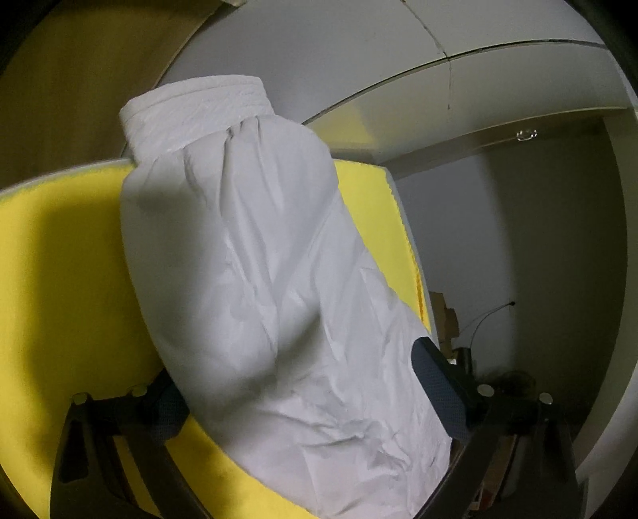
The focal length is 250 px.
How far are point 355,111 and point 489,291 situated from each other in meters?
1.905

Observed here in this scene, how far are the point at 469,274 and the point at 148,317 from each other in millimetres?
1966

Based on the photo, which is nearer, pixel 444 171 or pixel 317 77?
pixel 317 77

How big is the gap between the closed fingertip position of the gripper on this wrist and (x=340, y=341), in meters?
0.059

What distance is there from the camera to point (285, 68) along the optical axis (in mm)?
173

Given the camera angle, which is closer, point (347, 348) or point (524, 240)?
point (347, 348)

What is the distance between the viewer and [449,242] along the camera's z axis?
64.25 inches

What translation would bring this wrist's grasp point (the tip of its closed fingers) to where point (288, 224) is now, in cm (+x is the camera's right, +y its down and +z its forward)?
(-1.6, -6.2, 2.1)

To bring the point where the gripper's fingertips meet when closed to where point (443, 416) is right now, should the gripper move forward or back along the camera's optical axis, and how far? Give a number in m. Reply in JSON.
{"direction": "back", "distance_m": 0.058}

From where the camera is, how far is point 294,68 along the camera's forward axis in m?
0.170

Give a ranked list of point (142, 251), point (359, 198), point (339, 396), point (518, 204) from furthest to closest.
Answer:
point (518, 204), point (359, 198), point (339, 396), point (142, 251)

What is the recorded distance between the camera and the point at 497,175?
1.285 metres

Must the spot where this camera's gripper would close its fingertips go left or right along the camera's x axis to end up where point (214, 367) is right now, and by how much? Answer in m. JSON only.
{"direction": "left", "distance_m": 0.038}

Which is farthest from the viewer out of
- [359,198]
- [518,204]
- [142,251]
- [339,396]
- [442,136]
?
[518,204]

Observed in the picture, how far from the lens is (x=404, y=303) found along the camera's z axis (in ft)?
0.978

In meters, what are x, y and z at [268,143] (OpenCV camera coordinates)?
(-0.028, -0.075, 0.133)

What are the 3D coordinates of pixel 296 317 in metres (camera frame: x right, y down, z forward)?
(-0.011, 0.031, 0.151)

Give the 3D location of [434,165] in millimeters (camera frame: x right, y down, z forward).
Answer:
(840, -725, 1475)

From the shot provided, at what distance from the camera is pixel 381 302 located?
0.830 feet

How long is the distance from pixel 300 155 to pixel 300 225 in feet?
0.164

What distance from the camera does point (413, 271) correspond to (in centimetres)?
46.4

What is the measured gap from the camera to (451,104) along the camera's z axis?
21.5 cm

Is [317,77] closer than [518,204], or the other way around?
[317,77]

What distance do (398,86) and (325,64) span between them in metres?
0.065

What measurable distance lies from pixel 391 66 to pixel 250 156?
13.6 centimetres

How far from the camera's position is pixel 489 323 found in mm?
1595

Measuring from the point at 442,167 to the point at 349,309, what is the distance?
1.742 meters
